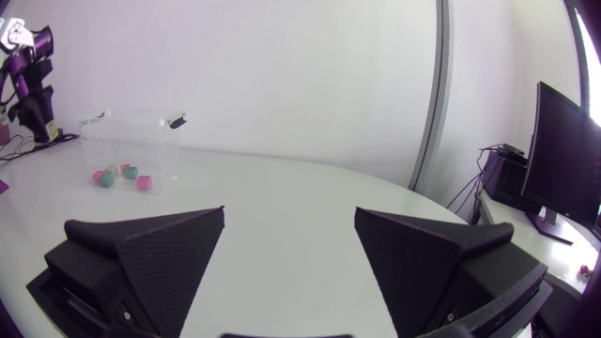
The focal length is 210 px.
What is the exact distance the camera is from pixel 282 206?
47.3cm

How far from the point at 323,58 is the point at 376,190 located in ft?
1.638

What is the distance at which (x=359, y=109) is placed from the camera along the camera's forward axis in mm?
797

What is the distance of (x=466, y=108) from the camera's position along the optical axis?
86.7cm

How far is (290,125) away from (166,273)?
754 millimetres

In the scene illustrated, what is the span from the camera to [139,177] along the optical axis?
0.394m

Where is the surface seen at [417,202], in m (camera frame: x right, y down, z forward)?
(0.382, 0.135, 0.562)

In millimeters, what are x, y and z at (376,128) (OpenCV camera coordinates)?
(346, -124, 828)

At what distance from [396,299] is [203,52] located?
2.740 ft

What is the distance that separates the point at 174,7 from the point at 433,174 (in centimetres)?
142.6

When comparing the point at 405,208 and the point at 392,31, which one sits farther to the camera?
the point at 392,31

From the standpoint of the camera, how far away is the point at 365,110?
80.1 centimetres

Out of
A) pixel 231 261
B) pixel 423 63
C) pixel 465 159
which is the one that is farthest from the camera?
pixel 465 159

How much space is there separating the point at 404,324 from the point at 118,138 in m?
0.523

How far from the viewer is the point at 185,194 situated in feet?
1.465

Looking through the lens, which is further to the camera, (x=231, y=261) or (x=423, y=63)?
(x=423, y=63)

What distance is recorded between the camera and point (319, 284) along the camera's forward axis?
10.58 inches

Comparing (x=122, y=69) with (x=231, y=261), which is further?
(x=122, y=69)

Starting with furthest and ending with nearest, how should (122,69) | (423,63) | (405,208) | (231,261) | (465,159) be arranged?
1. (465,159)
2. (423,63)
3. (122,69)
4. (405,208)
5. (231,261)

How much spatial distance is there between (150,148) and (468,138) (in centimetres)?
142.7

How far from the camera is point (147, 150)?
379 millimetres

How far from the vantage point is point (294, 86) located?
2.450 feet

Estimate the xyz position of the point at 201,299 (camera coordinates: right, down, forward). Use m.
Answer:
(-0.115, 0.179, 0.210)
